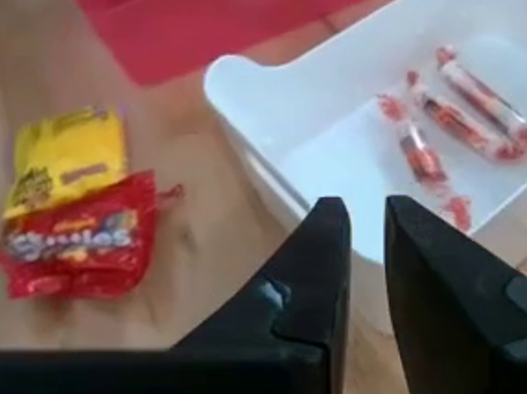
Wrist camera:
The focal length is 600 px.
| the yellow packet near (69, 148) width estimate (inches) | 2.3 |
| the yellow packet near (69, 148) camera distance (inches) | 13.0 |
